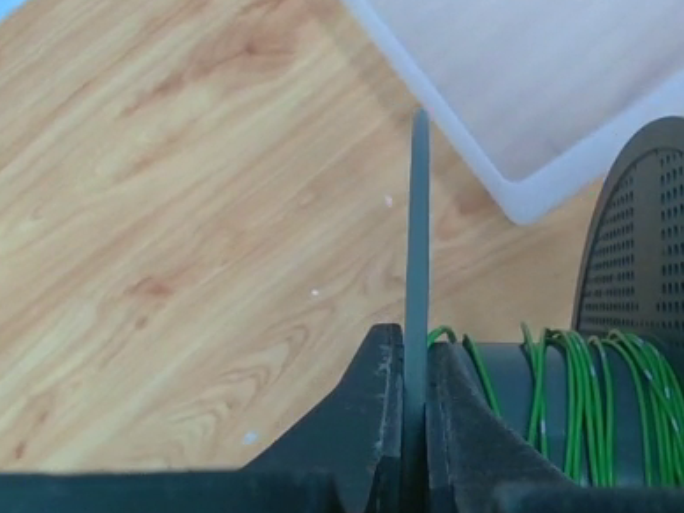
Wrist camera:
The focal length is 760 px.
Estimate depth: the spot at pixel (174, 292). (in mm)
~443 mm.
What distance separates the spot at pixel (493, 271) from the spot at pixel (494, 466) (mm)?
~319 mm.
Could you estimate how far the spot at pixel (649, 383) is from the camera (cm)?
~16.3 cm.
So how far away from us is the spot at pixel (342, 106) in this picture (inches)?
~17.7 in.
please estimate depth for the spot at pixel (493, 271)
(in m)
~0.394 m.
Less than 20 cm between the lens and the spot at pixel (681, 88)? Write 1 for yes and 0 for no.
0
